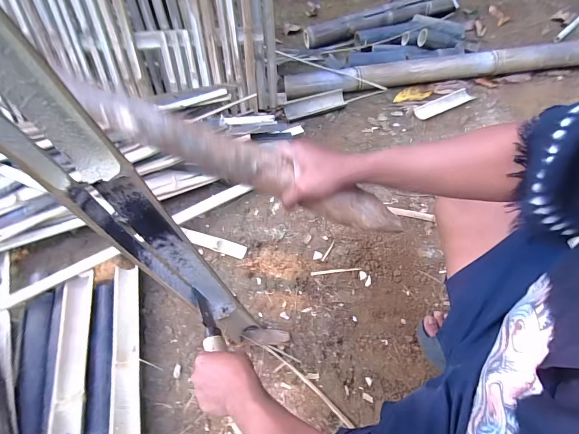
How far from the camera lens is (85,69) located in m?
1.122

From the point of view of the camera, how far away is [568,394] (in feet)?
0.700

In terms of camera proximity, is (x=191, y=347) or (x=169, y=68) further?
(x=169, y=68)

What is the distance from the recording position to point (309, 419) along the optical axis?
0.680 metres

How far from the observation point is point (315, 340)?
2.500 ft

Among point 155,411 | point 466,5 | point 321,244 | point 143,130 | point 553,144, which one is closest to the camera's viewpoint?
point 553,144

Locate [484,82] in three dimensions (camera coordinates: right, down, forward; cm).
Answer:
(76.8, -53.2, 128.0)

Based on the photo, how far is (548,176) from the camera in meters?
0.323

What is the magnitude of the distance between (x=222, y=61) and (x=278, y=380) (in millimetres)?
954

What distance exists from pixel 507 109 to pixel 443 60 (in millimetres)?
304

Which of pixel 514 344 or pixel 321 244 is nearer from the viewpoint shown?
pixel 514 344

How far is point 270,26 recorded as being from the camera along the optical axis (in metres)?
1.124

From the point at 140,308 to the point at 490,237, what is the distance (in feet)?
2.601

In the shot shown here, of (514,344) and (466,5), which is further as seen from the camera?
(466,5)

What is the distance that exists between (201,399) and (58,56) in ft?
3.921

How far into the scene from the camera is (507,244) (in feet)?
1.550

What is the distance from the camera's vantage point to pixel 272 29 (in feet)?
3.723

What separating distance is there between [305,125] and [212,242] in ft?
1.950

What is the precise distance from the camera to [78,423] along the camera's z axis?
0.690 m

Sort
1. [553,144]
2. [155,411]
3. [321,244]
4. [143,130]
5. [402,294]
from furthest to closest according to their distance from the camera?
[321,244] > [402,294] > [155,411] > [143,130] > [553,144]

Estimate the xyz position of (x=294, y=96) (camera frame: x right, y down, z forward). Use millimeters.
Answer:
(19, -481, 1289)

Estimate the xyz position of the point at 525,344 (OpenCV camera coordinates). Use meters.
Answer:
(0.227, 0.123, 0.311)

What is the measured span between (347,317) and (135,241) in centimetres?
53.1
